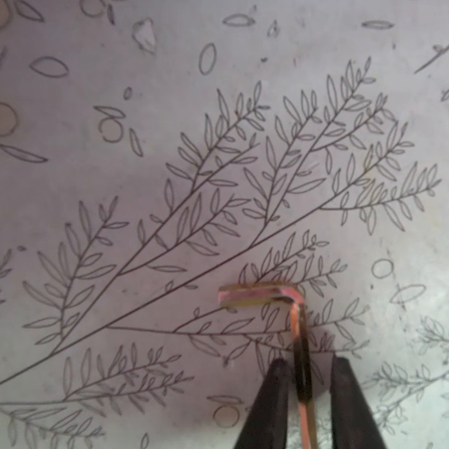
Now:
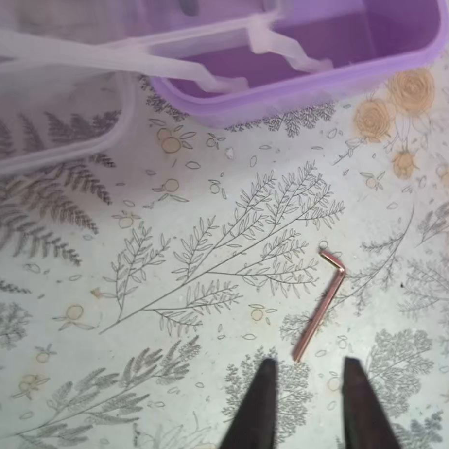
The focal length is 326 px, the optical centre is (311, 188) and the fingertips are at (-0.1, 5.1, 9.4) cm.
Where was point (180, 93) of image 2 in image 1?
out of view
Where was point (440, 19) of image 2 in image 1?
out of view
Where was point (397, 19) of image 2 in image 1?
out of view
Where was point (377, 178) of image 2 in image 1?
out of view
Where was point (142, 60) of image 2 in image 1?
out of view
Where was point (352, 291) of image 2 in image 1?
[443, 369]
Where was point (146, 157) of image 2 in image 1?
out of view
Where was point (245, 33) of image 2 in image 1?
out of view
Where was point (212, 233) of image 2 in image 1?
[112, 240]
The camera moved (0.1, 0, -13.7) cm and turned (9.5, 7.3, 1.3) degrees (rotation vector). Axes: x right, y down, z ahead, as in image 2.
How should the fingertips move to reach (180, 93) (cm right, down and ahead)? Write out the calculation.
Same point in image 1: out of view, so can't triangulate
Depth ≈ 14.0 cm
Right of the camera ≈ -5.6 cm
Down from the camera ≈ -3.8 cm
Offset = (right, down, depth) − fingertips = (-5.6, -3.8, 14.0) − (-0.1, 5.1, 9.4) = (-5.5, -8.9, 4.6) cm
If I closed now, would that point be between the fingertips? no
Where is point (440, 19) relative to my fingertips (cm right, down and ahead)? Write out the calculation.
Same point in image 1: out of view, so can't triangulate
Depth ≈ 17.5 cm
Right of the camera ≈ 6.9 cm
Down from the camera ≈ -8.5 cm
Offset = (right, down, depth) − fingertips = (6.9, -8.5, 17.5) − (-0.1, 5.1, 9.4) = (7.0, -13.6, 8.1) cm
If I closed now, would that point be between the fingertips? no
